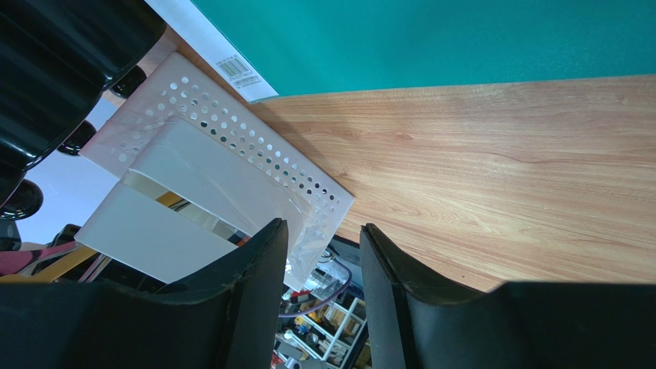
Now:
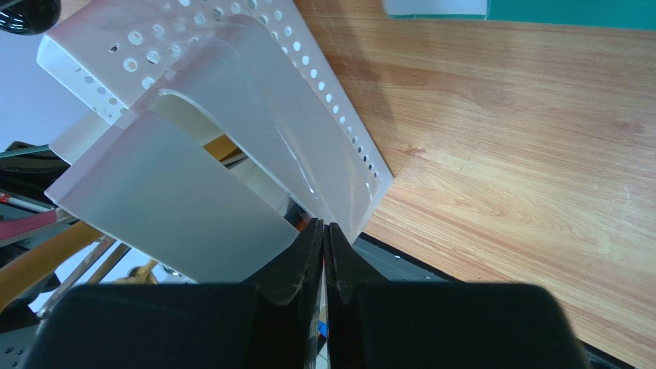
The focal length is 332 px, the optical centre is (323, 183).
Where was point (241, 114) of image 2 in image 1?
[178, 176]
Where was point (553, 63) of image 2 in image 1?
[345, 107]
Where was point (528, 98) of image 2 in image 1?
[355, 129]
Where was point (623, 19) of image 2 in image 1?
[320, 90]
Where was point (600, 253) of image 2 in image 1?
[490, 233]
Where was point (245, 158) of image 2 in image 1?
[188, 202]
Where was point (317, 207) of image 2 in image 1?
[249, 226]
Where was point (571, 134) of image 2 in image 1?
[391, 146]
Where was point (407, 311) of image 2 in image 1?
on the gripper
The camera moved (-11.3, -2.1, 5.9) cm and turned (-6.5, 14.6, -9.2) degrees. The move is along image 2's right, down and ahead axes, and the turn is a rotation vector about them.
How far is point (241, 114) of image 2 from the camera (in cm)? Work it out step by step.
Same point in image 1: (178, 176)
Lens distortion: small
Without the rotation = (178, 176) rotated by (6.5, -14.6, 9.2) degrees = (66, 99)
Shift in x = 66 - 241 = -175 px
Pixels from centre = 66 - 323 = -257 px
Depth = (focal length × move right - pixels from centre × move ahead) / shift = (332 × (-11.3) - (-257) × 5.9) / (-175) = (-3751.6 - (-1516.3)) / (-175) = -2235.3 / (-175) = 12.8 cm
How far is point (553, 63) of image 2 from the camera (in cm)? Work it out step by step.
Same point in image 1: (345, 107)
Lens distortion: small
Without the rotation = (345, 107) rotated by (6.5, -14.6, 9.2) degrees = (275, 63)
Shift in x = 275 - 553 = -278 px
Pixels from centre = 275 - 323 = -48 px
Depth = (focal length × move right - pixels from centre × move ahead) / shift = (332 × (-11.3) - (-48) × 5.9) / (-278) = (-3751.6 - (-283.2)) / (-278) = -3468.4 / (-278) = 12.5 cm
